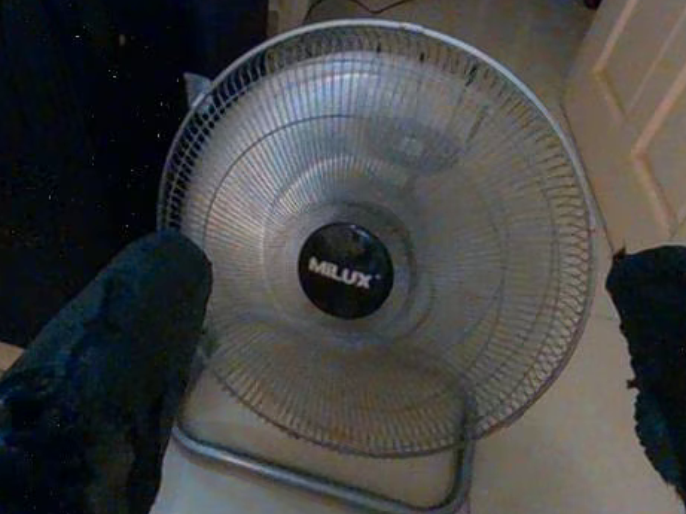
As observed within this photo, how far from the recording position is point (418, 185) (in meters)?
0.52

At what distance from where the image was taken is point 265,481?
0.73m

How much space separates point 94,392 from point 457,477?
2.479ft

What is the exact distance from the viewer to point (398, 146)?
1.703 feet

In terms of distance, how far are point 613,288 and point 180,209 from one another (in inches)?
21.68

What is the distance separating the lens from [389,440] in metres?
0.60

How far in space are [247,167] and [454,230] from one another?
0.20m

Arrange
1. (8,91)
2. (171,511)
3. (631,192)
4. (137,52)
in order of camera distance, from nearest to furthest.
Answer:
(8,91)
(137,52)
(171,511)
(631,192)

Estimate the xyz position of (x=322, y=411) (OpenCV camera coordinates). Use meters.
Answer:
(-0.020, 0.153, 0.610)

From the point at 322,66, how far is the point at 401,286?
0.680 feet

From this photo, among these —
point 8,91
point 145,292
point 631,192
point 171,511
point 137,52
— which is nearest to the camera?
point 145,292

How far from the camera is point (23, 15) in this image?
1.450 ft

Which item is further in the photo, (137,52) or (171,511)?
(171,511)

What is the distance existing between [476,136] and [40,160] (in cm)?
37.9

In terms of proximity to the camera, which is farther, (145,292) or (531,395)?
(531,395)

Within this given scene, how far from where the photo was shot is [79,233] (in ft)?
1.96

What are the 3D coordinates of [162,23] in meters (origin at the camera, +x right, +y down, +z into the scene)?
(-0.182, -0.237, 0.603)

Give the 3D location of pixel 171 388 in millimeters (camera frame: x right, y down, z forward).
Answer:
(-23, 18, 84)

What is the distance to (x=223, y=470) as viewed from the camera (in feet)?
2.43

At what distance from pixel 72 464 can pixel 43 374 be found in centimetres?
1.0

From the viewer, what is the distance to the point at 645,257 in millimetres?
95

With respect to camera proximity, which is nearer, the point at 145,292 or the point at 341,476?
the point at 145,292

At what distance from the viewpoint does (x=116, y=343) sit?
7.2cm
